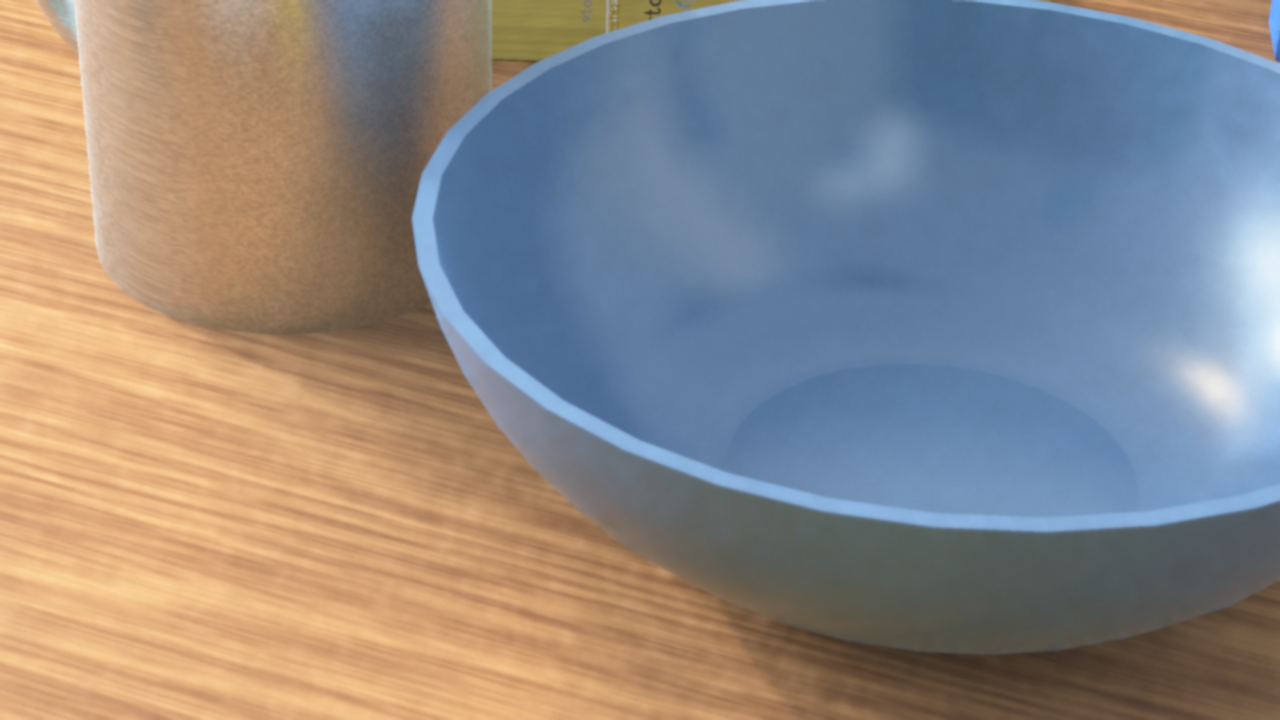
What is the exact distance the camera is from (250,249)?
0.469 m

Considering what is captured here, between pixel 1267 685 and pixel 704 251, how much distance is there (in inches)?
4.83

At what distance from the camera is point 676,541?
1.219 feet

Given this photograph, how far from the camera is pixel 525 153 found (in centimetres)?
45.0

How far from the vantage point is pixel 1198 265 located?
465 mm

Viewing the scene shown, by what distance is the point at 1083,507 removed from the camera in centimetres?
43.2

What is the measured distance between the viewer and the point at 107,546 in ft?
1.393

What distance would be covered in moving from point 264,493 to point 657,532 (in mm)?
89

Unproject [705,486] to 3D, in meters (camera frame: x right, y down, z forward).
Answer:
(0.008, 0.016, 0.357)

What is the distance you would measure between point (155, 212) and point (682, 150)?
89mm

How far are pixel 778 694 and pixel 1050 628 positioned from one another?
46 mm

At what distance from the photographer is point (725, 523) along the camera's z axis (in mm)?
360

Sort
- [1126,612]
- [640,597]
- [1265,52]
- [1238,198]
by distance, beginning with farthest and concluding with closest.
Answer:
[1265,52]
[1238,198]
[640,597]
[1126,612]

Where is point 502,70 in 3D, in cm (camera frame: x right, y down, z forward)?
(-2.7, -5.8, 56.5)

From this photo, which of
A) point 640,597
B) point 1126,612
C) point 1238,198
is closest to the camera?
point 1126,612

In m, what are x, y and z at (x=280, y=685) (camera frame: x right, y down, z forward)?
(-0.051, 0.046, 0.398)

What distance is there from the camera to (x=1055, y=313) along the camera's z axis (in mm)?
472

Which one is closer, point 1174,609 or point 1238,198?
point 1174,609

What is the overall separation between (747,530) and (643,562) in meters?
0.067

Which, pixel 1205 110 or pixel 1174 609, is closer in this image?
pixel 1174 609

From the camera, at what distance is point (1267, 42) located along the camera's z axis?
584 mm

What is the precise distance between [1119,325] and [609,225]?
0.086 metres
